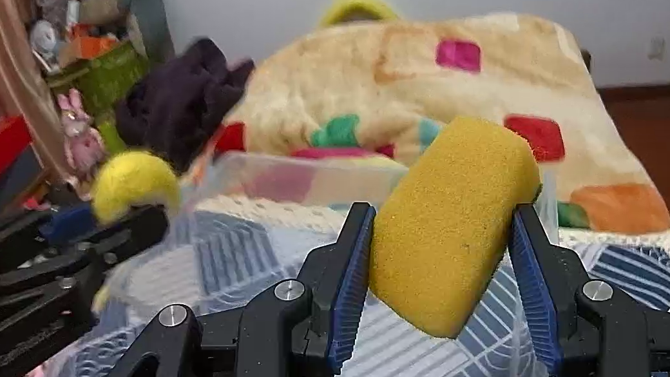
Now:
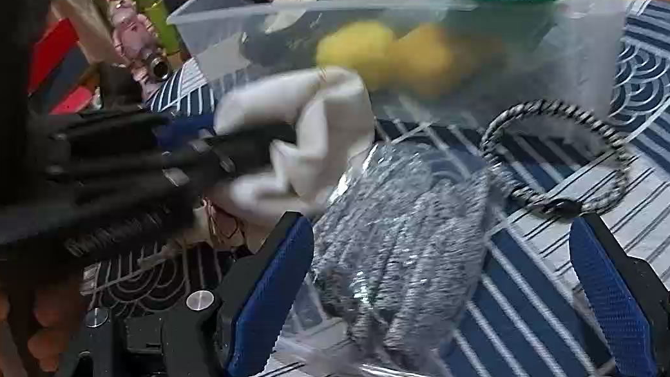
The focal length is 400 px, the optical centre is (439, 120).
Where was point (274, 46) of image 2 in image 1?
hidden
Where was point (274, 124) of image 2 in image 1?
moved
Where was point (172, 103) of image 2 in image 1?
[124, 327]
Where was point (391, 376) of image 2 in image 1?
out of view
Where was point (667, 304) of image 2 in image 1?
on the gripper
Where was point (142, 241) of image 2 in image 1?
on the gripper
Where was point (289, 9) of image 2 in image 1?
hidden
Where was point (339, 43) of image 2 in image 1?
out of view
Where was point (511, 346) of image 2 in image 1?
out of view
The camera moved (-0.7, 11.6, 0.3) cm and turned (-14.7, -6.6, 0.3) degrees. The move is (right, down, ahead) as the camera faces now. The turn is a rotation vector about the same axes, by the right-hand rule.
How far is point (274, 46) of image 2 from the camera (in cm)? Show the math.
Same point in image 1: hidden, so can't triangulate
Depth by eye ≈ 19.1 cm
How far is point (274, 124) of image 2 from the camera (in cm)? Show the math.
Same point in image 1: it moved, so can't triangulate
Depth by eye ≈ 16.0 cm
